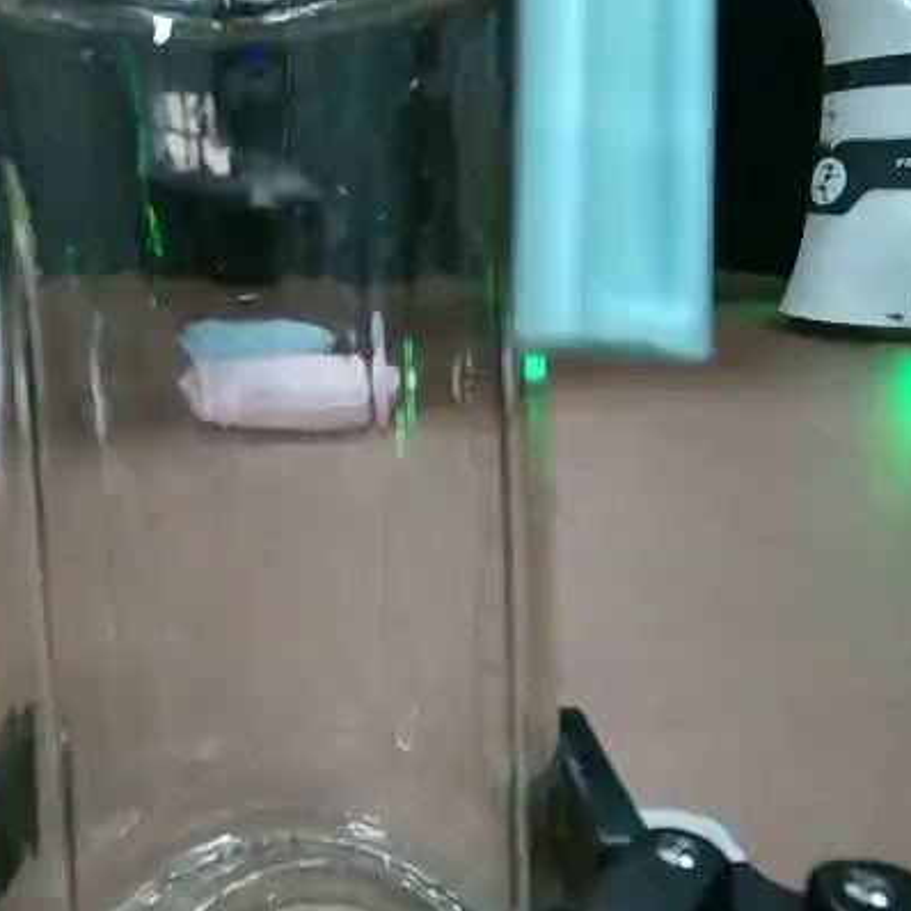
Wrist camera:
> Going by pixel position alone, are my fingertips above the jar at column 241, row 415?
no
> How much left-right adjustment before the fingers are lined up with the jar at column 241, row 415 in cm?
left by 0.2
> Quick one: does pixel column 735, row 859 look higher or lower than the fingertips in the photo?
lower
